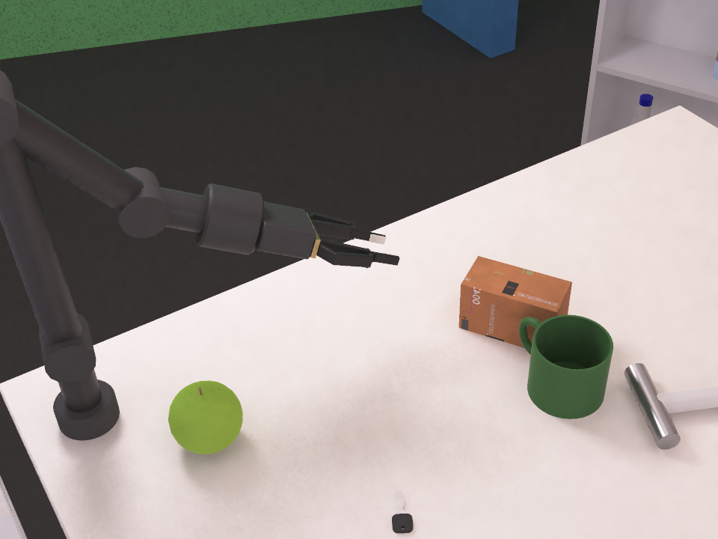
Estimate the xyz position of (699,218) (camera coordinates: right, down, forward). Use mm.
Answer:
(488, -72, 1444)

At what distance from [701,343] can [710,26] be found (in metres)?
1.30

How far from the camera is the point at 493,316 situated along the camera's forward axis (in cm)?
125.1

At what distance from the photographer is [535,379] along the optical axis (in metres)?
1.17

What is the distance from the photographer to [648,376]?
1.19m

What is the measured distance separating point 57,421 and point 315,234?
36.8 centimetres

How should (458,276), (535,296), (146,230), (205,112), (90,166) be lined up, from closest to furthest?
1. (90,166)
2. (146,230)
3. (535,296)
4. (458,276)
5. (205,112)

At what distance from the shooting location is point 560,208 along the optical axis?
1473 mm

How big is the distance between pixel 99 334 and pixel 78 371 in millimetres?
1561

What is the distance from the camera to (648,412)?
1148mm

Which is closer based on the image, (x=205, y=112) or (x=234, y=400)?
(x=234, y=400)

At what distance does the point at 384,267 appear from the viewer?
4.548 feet

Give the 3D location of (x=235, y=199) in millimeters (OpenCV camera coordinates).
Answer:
(-135, -77, 1109)

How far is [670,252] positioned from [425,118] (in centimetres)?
202.8

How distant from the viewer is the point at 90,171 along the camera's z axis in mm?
1008

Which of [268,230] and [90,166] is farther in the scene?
[268,230]

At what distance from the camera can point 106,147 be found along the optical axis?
3.28 metres

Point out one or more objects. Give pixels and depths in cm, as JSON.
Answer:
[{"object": "box", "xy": [508, 299], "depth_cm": 122.2}, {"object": "key", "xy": [402, 517], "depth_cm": 107.2}]
